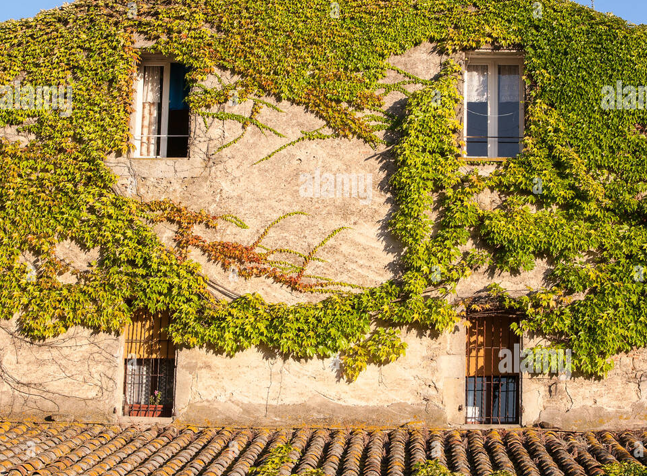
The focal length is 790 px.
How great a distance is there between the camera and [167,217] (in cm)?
1108

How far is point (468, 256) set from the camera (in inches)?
416

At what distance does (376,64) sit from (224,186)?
2.74 m

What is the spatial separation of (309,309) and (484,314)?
2358 mm

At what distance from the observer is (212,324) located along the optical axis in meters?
10.7

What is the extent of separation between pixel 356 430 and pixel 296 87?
15.7 feet

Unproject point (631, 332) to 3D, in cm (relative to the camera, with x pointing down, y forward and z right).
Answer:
(122, 1016, 397)

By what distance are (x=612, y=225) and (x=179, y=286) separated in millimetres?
5862

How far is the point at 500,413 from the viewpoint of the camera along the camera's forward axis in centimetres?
1068

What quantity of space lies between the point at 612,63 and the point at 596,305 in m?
3.36

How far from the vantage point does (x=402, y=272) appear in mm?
10688

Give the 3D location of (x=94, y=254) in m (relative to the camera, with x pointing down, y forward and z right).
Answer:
(0.22, 11.09, -3.20)

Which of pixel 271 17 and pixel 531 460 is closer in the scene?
pixel 531 460

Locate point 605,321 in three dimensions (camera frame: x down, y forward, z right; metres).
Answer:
(1.09, 10.23, 3.66)

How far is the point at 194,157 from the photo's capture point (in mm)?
11215

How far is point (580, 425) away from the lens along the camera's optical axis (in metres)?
10.3

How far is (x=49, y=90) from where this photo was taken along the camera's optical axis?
11536 millimetres

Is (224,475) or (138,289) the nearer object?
(224,475)

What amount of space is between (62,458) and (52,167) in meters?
4.16

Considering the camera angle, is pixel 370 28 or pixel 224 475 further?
pixel 370 28

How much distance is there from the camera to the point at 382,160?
10.9m
